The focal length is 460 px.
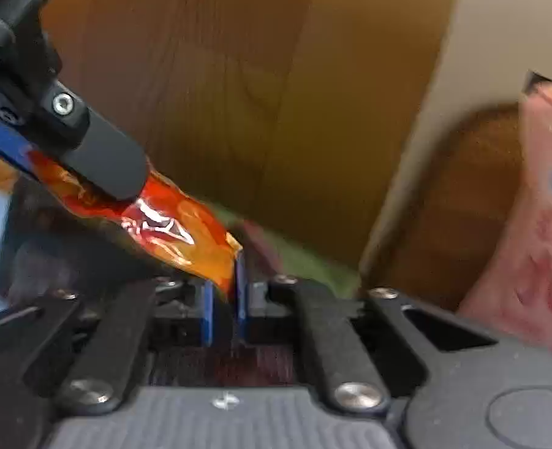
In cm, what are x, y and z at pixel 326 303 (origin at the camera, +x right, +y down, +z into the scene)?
(1.1, 1.6, 9.4)

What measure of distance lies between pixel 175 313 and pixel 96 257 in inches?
5.94

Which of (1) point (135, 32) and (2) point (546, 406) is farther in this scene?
(1) point (135, 32)

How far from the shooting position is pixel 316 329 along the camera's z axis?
8.0 cm

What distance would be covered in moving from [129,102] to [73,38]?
8.5 cm

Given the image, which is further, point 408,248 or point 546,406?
point 408,248

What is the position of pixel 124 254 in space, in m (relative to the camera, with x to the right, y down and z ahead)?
(-0.076, 0.016, 0.222)

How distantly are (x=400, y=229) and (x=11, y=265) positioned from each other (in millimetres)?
272

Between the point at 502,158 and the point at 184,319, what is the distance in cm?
27.1

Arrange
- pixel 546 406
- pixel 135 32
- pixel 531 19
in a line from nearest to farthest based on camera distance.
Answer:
pixel 546 406, pixel 531 19, pixel 135 32

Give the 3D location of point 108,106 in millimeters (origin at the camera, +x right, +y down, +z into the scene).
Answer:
(-142, -98, 358)

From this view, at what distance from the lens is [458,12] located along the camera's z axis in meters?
0.283

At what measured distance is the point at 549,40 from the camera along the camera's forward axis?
0.274 m

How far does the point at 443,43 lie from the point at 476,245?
0.466ft

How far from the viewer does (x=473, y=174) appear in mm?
301

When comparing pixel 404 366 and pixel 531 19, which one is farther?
pixel 531 19

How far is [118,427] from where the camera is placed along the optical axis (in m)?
0.053

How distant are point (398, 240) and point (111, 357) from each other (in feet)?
0.963

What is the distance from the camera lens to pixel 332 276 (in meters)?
0.316

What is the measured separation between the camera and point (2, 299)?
0.253 metres

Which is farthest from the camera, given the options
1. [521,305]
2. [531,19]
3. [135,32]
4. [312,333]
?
[135,32]

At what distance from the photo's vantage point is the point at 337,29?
274 mm

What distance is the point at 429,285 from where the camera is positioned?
0.327 m
